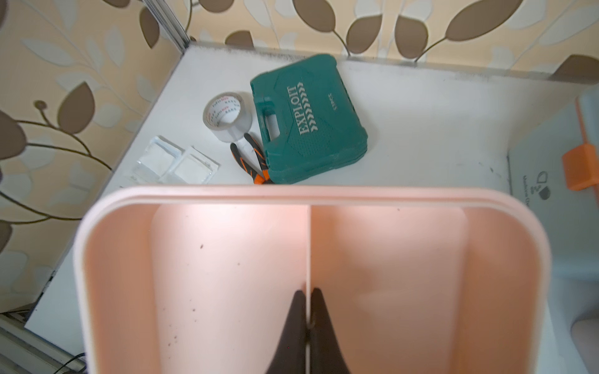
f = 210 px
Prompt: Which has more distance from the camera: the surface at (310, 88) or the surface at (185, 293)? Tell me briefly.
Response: Looks like the surface at (310, 88).

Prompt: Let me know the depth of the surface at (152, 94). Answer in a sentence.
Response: It's 61.7 centimeters away.

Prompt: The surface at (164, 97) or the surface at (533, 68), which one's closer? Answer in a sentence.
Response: The surface at (533, 68) is nearer.

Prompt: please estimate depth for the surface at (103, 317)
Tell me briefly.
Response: Roughly 8.5 centimeters from the viewpoint.

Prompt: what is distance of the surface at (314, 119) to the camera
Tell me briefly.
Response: 40.9 centimeters from the camera.

